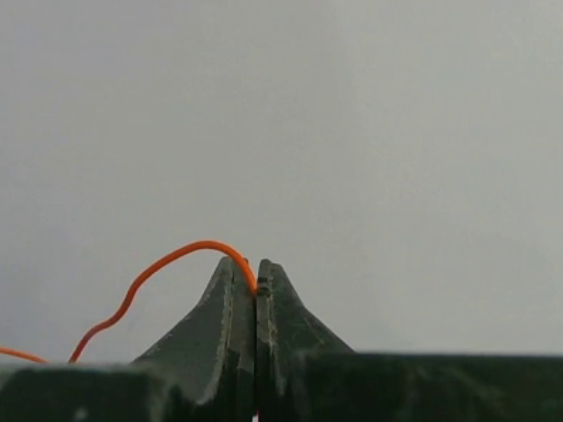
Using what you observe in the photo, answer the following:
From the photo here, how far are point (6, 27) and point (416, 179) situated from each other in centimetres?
26.6

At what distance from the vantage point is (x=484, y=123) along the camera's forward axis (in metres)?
0.39

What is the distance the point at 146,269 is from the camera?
337mm

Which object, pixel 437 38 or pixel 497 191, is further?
pixel 497 191

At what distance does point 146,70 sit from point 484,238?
266 millimetres

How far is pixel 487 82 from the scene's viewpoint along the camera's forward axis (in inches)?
14.83

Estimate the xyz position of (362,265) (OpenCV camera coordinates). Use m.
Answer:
(0.056, 0.038, 0.389)

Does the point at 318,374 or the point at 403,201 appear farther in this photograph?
the point at 403,201

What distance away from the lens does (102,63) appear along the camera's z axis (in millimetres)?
303

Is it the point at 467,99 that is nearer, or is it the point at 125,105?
the point at 125,105

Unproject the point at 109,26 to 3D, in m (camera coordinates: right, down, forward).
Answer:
(-0.094, -0.101, 0.299)

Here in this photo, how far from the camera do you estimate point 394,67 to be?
0.35 m

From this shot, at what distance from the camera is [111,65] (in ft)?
1.00

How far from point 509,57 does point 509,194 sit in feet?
0.32

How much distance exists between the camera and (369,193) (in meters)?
0.38

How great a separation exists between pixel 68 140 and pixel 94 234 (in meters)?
0.06

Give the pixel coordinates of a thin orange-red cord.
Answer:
(158, 264)

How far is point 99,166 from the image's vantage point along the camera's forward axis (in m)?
0.32
